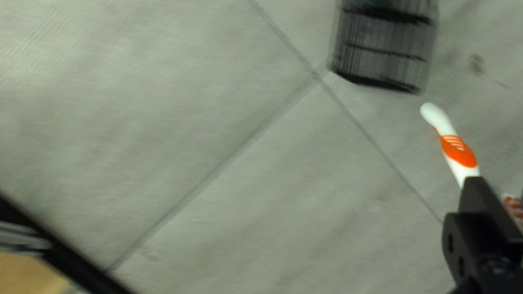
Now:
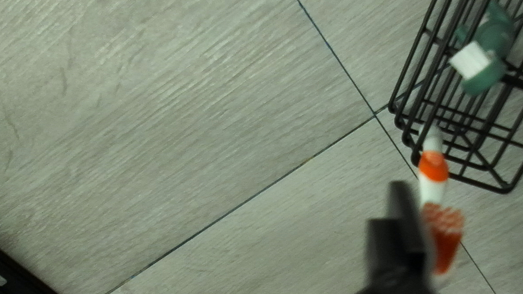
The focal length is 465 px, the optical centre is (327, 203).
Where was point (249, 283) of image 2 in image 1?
[241, 228]
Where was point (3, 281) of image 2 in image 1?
[47, 244]
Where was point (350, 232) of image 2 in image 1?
[314, 174]
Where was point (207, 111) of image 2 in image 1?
[195, 86]
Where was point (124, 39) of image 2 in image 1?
[132, 39]
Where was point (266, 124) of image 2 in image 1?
[239, 92]
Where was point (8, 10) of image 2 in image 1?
[47, 26]
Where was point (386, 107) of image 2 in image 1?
[325, 69]
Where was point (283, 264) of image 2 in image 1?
[265, 207]
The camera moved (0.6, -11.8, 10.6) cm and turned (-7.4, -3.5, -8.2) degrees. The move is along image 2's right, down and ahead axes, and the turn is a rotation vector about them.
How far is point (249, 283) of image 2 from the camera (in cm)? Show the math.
Same point in image 1: (241, 228)
Lens distortion: small
With the camera's turn undone = (241, 228) rotated by (7.4, 3.5, 8.2) degrees = (271, 158)
Parallax in y = 158 - 283 = -125 px
Pixels from centre = 158 - 203 = -45 px
Depth = (focal length × move down - pixels from centre × move ahead) / parallax = (465 × (-11.8) - (-45) × 10.6) / (-125) = (-5487 - (-477)) / (-125) = -5010 / (-125) = 40.1 cm
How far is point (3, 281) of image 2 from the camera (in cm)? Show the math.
Same point in image 1: (47, 244)
Lens distortion: small
With the camera's turn undone = (47, 244) rotated by (7.4, 3.5, 8.2) degrees = (85, 147)
Parallax in y = 147 - 281 = -134 px
Pixels from centre = 147 - 203 = -56 px
Depth = (focal length × move down - pixels from centre × move ahead) / parallax = (465 × (-11.8) - (-56) × 10.6) / (-134) = (-5487 - (-593.6)) / (-134) = -4893.4 / (-134) = 36.5 cm
